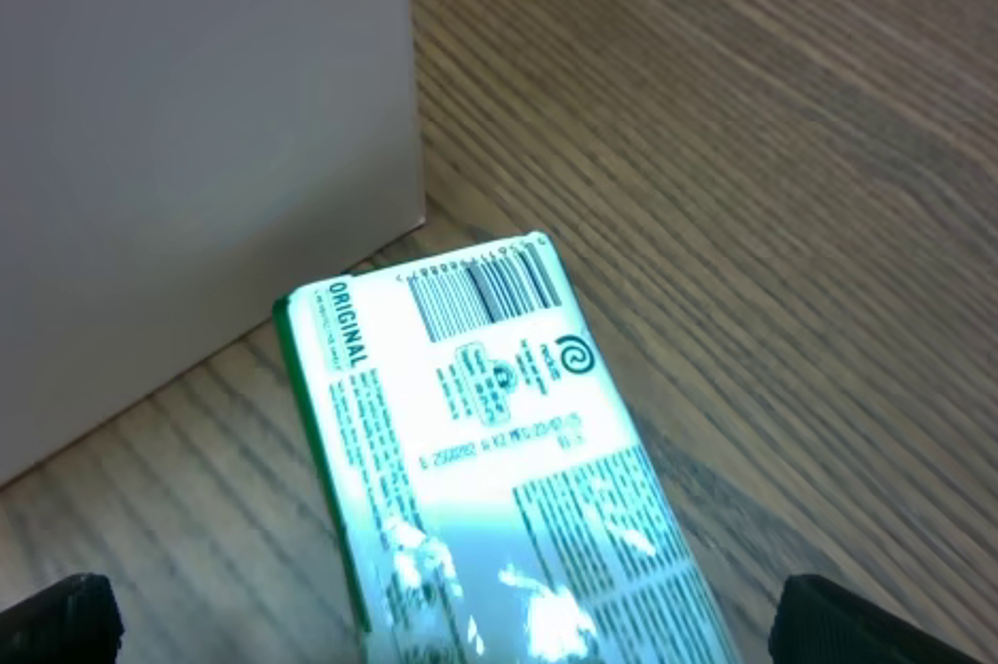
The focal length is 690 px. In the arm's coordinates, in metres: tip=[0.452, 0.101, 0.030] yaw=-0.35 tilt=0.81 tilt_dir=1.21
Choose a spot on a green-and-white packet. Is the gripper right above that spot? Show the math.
Green-and-white packet: at (496, 499)
Going straight down, the gripper lands at: (434, 620)
Offset right in the picture ≈ 0.010 m
Offset up in the picture ≈ 0.019 m
Picture right, in the arm's axes = (cos(yaw), sin(yaw)) = (cos(-0.35), sin(-0.35)) = (0.939, -0.343)
Picture up, in the arm's axes = (-sin(yaw), cos(yaw)) = (0.343, 0.939)
Move = offset right × picture right + offset up × picture up = 0.010 × (0.939, -0.343) + 0.019 × (0.343, 0.939) = (0.016, 0.014) m
Goal = tip + move = (0.452, 0.101) + (0.016, 0.014) = (0.468, 0.115) m
Length of the move = √(0.016² + 0.014²) = 0.021 m
Lined up (within 0.02 m)? 0.021 ≥ 0.02, so no
